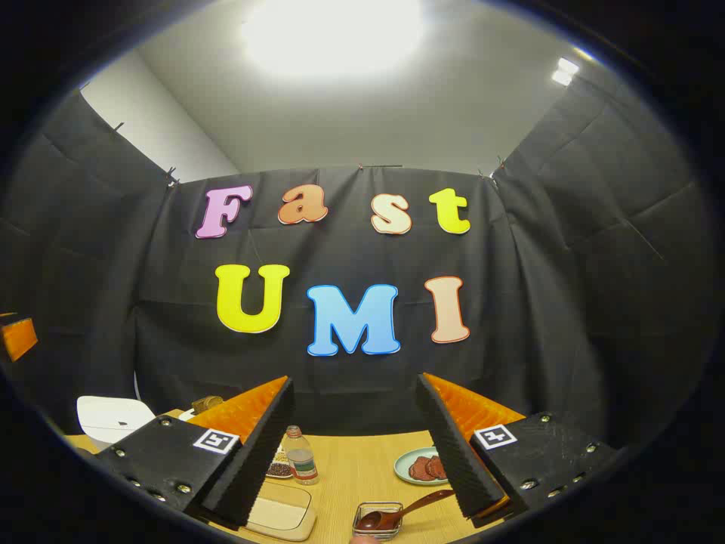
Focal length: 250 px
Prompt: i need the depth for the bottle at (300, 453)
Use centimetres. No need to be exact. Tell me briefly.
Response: From where the picture was taken, the bottle at (300, 453) is about 35 centimetres away.

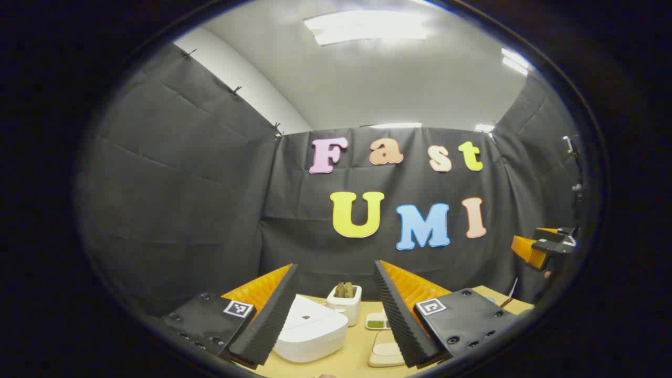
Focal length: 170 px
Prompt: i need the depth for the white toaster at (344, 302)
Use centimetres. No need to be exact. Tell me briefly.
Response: From where the picture was taken, the white toaster at (344, 302) is about 52 centimetres away.

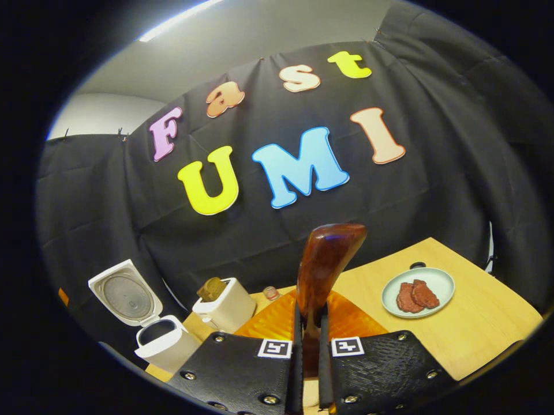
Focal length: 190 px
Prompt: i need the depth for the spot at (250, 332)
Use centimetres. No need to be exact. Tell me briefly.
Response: From where the picture was taken, the spot at (250, 332) is about 8 centimetres away.

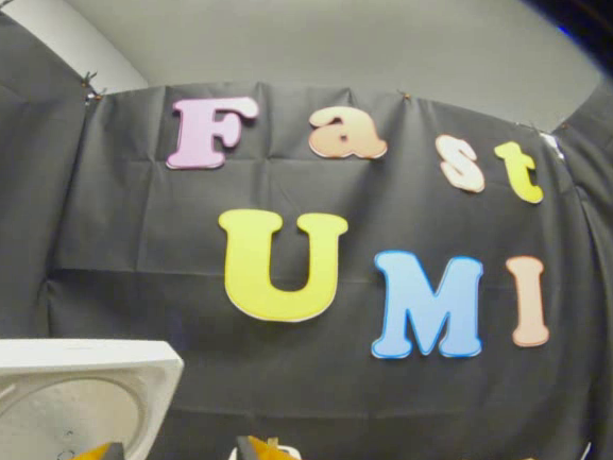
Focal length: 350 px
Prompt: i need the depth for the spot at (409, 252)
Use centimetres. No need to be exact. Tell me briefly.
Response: From where the picture was taken, the spot at (409, 252) is about 92 centimetres away.

